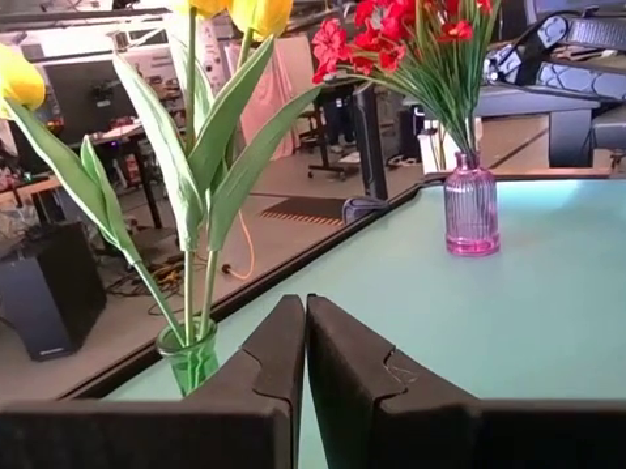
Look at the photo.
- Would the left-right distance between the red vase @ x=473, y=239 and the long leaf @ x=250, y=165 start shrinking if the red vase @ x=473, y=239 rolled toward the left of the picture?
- yes
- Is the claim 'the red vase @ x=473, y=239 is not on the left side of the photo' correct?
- yes
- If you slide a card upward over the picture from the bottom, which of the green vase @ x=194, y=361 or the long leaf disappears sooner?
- the green vase
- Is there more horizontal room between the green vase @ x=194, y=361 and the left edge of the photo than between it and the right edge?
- no
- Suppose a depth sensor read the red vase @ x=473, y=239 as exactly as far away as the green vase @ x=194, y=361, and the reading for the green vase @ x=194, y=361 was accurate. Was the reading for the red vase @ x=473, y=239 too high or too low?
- too low
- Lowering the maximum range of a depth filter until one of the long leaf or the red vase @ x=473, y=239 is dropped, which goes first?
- the red vase
